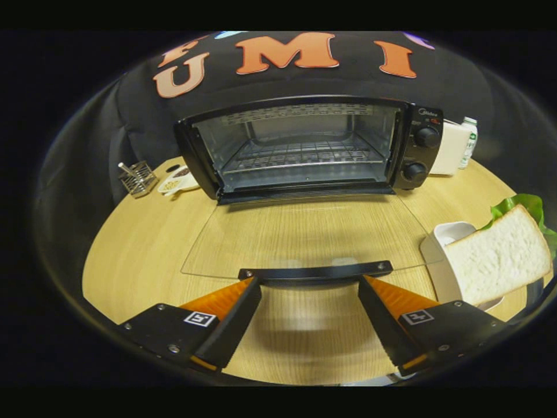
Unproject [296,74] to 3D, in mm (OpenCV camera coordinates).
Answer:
(32, -534, 495)

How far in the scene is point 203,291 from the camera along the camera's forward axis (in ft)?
0.726

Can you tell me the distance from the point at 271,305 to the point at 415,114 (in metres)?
0.315

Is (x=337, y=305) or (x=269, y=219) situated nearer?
(x=337, y=305)

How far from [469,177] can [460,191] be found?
0.105 meters

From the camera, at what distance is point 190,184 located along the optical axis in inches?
16.79

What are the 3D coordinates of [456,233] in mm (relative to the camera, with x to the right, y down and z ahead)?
(231, 35, 165)

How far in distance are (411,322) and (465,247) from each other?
182 mm

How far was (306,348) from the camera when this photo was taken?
14.2cm

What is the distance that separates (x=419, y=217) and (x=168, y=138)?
1025 mm

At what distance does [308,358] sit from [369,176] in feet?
1.008

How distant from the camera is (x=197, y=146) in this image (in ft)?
0.799

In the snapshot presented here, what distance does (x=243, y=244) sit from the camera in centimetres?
27.0

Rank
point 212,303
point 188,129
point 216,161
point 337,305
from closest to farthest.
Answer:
1. point 212,303
2. point 337,305
3. point 188,129
4. point 216,161

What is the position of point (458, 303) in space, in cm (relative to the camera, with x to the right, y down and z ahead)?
(9.7, 6.1, 5.5)

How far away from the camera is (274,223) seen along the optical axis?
0.944 ft

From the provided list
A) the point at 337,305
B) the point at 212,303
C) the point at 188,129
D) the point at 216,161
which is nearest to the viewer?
the point at 212,303

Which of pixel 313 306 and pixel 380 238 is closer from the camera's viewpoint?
pixel 313 306

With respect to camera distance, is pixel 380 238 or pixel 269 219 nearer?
pixel 380 238

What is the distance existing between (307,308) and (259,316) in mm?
56

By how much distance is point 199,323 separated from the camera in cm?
7.1

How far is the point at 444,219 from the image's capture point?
8.53 inches

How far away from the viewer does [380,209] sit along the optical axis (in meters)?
0.262
